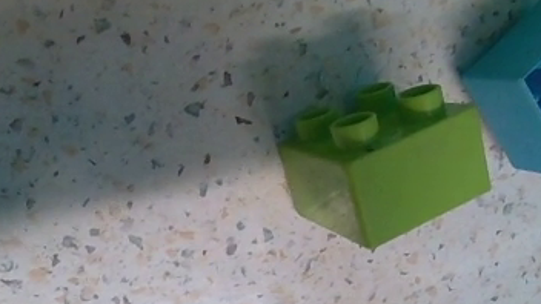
To put the green lego at pixel (374, 171) dead centre, is aiming the camera a bit more to the right the correct fix?
Yes.
If you counted objects on each side of the photo's vertical midline, which side's count, right or left, would include the green lego at pixel (374, 171)?
Right.
